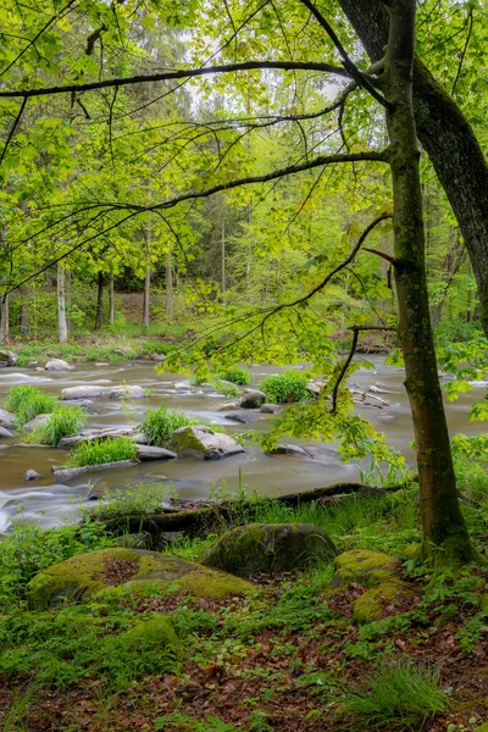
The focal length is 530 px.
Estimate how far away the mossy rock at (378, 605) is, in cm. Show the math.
Endpoints: (396, 580), (354, 622)
Real span ≈ 36.8 cm
Span in the image = sqrt((396 - 354)^2 + (622 - 580)^2) = 59 px
Distance = focal length * real span / span in the image = 530 * 36.8 / 59 = 330.6 cm
